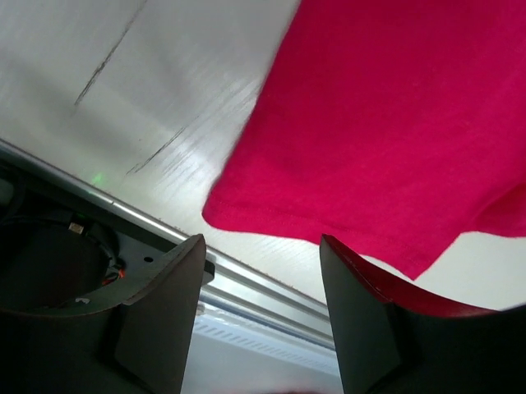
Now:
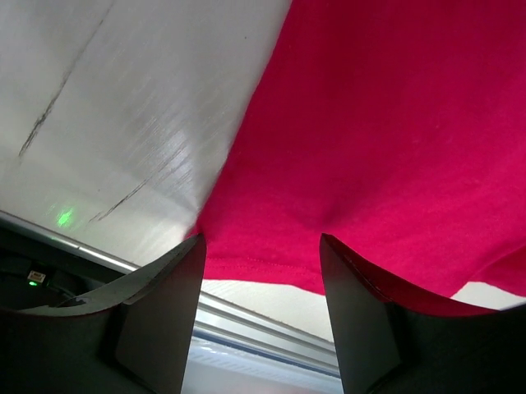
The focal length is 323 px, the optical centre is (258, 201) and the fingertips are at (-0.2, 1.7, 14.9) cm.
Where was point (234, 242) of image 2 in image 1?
[256, 192]
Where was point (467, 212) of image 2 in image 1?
[460, 156]
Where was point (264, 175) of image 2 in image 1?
[285, 124]
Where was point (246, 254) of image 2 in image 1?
[265, 205]
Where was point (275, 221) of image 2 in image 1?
[292, 170]
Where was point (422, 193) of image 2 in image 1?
[422, 136]
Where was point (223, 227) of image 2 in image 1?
[247, 176]
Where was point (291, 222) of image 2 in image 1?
[307, 171]
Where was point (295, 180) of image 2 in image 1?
[312, 128]
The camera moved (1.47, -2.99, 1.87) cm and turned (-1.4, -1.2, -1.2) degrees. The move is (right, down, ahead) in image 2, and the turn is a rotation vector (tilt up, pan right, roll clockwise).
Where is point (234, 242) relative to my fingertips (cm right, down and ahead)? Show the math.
Match in image 1: (256, 192)
Lens distortion: small
Corrected for the turn = (256, 192) rotated by (1.4, 1.2, 1.2) degrees = (263, 184)
Shift in y = 184 - 242 = -58 px
Pixels from centre = 184 - 201 = -17 px
Depth = (focal length × move down - pixels from centre × move ahead) / shift = (323 × (-2.99) - (-17) × 1.87) / (-58) = (-965.77 - (-31.79)) / (-58) = -933.98 / (-58) = 16.1 cm
Right of the camera = (x - centre x) × depth / focal length = (234 - 258) × 16.1 / 323 = -1.2 cm
Down from the camera = (y - centre y) × depth / focal length = (242 - 201) × 16.1 / 323 = 2.0 cm
From the fingertips = (right, down, depth) - fingertips = (-1.2, 2.0, 16.1) - (-0.2, 1.7, 14.9) = (-1.0, 0.3, 1.2) cm
Would the fingertips close on that exact spot? maybe
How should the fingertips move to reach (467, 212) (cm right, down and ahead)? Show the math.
Match in image 1: (460, 156)
Lens distortion: small
Corrected for the turn = (460, 156) rotated by (1.4, 1.2, 1.2) degrees = (471, 152)
Shift in y = 152 - 212 = -60 px
Pixels from centre = 152 - 201 = -49 px
Depth = (focal length × move down - pixels from centre × move ahead) / shift = (323 × (-2.99) - (-49) × 1.87) / (-60) = (-965.77 - (-91.63)) / (-60) = -874.14 / (-60) = 14.6 cm
Right of the camera ≈ 9.7 cm
Down from the camera ≈ 0.5 cm
From the fingertips = (right, down, depth) - fingertips = (9.7, 0.5, 14.6) - (-0.2, 1.7, 14.9) = (9.9, -1.2, -0.3) cm
Would the fingertips close on that exact spot? no
